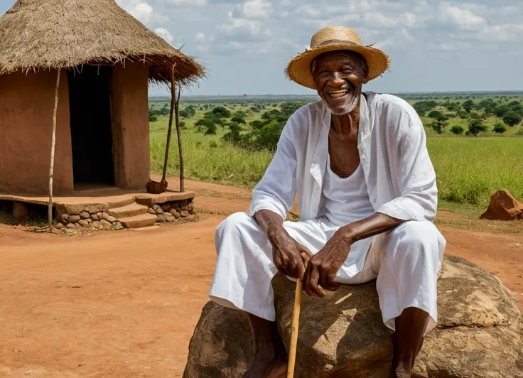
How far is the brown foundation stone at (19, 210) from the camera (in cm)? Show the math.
Edges: (19, 201), (19, 221)
True span ≈ 26.5 cm
Apparent span = 221 - 201 = 20 px
Focal length ≈ 690 px
Depth = focal length × true span / apparent span = 690 × 26.5 / 20 = 914.2 cm
